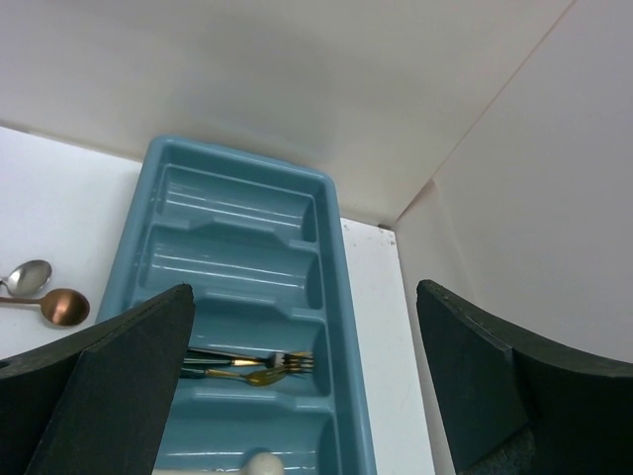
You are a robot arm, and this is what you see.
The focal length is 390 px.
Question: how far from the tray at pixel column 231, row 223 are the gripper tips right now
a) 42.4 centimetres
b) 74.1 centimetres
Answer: a

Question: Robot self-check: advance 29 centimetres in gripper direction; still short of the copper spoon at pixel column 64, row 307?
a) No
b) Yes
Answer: a

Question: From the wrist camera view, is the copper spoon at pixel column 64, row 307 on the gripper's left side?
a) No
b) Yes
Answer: b

